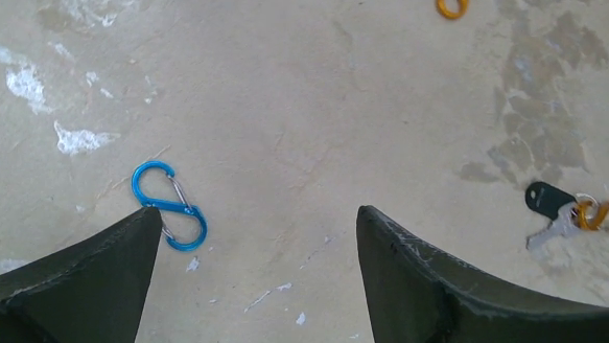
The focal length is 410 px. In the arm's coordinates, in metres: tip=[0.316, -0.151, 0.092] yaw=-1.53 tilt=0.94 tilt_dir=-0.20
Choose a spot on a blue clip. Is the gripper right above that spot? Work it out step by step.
Blue clip: pixel (183, 207)
Spot straight below the gripper: (218, 202)
Offset right in the image ≈ -0.019 m
Offset up in the image ≈ -0.002 m
Image right, in the arm's axes = (cos(yaw), sin(yaw)) = (cos(-1.53), sin(-1.53)) = (0.041, -0.999)
Image up, in the arm's axes = (-sin(yaw), cos(yaw)) = (0.999, 0.041)
Move = offset right × image right + offset up × image up = -0.019 × (0.041, -0.999) + (-0.002) × (0.999, 0.041) = (-0.003, 0.019) m
Target = tip + move = (0.316, -0.151) + (-0.003, 0.019) = (0.313, -0.132) m
Distance to move = √((-0.003)² + 0.019²) = 0.019 m
Lined up (within 0.02 m)? 0.019 < 0.02, so yes
